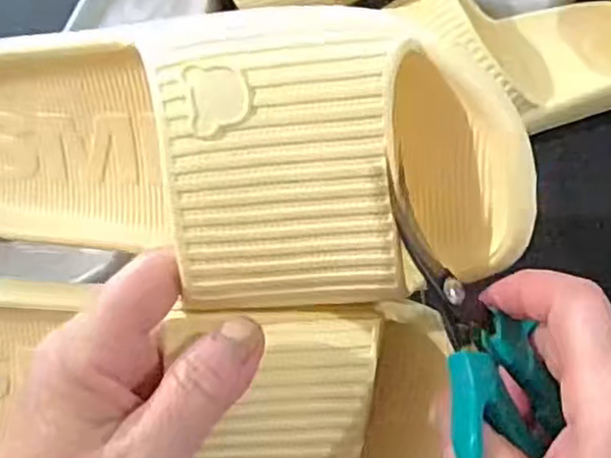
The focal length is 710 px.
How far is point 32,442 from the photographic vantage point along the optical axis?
211 millimetres

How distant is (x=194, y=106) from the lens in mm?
229

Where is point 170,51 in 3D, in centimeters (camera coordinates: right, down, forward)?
(-4.4, -5.8, 24.4)

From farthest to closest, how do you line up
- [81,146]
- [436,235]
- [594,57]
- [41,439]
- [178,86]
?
[594,57], [81,146], [436,235], [178,86], [41,439]

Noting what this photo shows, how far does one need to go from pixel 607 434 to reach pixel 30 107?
0.248m

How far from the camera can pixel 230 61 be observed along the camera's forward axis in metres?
0.233

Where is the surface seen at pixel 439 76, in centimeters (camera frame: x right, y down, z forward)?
(4.6, -5.1, 23.9)

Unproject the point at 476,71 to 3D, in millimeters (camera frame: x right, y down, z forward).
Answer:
(58, -53, 239)

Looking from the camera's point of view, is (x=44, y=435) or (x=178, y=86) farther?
(x=178, y=86)

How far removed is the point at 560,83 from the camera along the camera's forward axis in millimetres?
430

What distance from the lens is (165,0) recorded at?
1.671 ft

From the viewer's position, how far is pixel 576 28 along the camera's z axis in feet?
1.506

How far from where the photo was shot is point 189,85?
231 millimetres

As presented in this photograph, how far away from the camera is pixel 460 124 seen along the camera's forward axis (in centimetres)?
24.5

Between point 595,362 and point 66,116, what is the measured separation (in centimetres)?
22.2

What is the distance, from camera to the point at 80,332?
224 millimetres

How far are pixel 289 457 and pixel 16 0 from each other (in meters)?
0.416

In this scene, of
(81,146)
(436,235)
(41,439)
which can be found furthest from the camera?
(81,146)

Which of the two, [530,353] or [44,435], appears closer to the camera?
[44,435]

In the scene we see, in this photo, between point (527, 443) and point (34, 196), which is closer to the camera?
point (527, 443)

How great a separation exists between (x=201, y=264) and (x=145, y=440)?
0.187 ft
